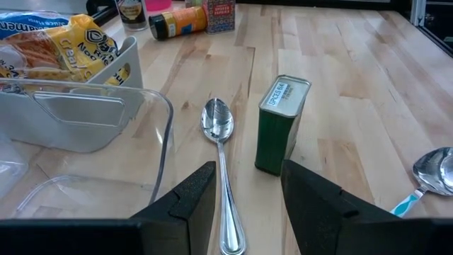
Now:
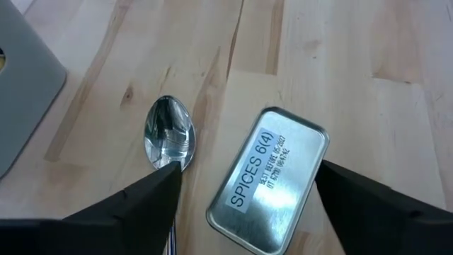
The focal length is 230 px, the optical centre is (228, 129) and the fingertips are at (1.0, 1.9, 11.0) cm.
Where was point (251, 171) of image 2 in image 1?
[276, 94]
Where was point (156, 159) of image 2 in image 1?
[209, 127]
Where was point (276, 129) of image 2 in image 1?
[285, 82]
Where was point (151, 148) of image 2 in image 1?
[206, 119]
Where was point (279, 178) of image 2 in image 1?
[290, 96]
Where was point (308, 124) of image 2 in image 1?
[300, 80]
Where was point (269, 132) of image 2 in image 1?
[282, 83]
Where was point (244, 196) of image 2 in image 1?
[275, 101]
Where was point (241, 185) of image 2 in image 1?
[272, 98]
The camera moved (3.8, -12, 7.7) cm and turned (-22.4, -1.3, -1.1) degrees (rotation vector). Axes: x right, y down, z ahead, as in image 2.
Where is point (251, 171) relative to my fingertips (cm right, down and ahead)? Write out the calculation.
In image 1: (276, 94)
Lens distortion: small
With the camera's turn undone = (276, 94) rotated by (22.4, 1.3, 1.1) degrees = (291, -9)
Parallax in y = -9 - 171 = -180 px
Pixels from centre = -9 - 129 = -138 px
Depth = (focal length × move down - pixels from centre × move ahead) / parallax = (230 × (-12) - (-138) × 7.7) / (-180) = (-2760 - (-1062.6)) / (-180) = -1697.4 / (-180) = 9.4 cm
Right of the camera = (x - centre x) × depth / focal length = (251 - 228) × 9.4 / 230 = 0.9 cm
Down from the camera = (y - centre y) × depth / focal length = (171 - 129) × 9.4 / 230 = 1.7 cm
From the fingertips = (right, down, depth) - fingertips = (0.9, 1.7, 9.4) - (1.0, 1.9, 11.0) = (-0.1, -0.2, -1.6) cm
Between the fingers? yes
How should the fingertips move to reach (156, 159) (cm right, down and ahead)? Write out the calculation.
In image 1: (209, 127)
Lens distortion: small
With the camera's turn undone = (209, 127) rotated by (22.4, 1.3, 1.1) degrees = (214, 32)
Parallax in y = 32 - 159 = -127 px
Pixels from centre = 32 - 129 = -97 px
Depth = (focal length × move down - pixels from centre × move ahead) / parallax = (230 × (-12) - (-97) × 7.7) / (-127) = (-2760 - (-746.9)) / (-127) = -2013.1 / (-127) = 15.9 cm
Right of the camera = (x - centre x) × depth / focal length = (156 - 228) × 15.9 / 230 = -5.0 cm
Down from the camera = (y - centre y) × depth / focal length = (159 - 129) × 15.9 / 230 = 2.1 cm
From the fingertips = (right, down, depth) - fingertips = (-5.0, 2.1, 15.9) - (1.0, 1.9, 11.0) = (-6.0, 0.2, 4.9) cm
Between the fingers? no
